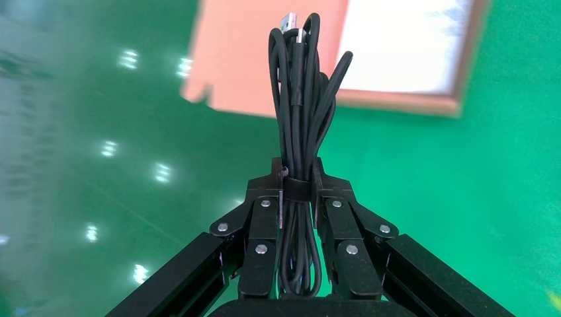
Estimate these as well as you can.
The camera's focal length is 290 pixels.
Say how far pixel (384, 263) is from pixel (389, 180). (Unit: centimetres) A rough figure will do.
28cm
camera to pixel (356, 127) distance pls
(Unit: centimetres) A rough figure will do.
38cm
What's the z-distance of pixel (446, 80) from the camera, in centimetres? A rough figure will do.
33cm
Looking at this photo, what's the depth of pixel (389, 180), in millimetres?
361mm
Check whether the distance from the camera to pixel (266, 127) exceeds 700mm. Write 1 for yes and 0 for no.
0
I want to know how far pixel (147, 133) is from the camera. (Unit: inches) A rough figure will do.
24in
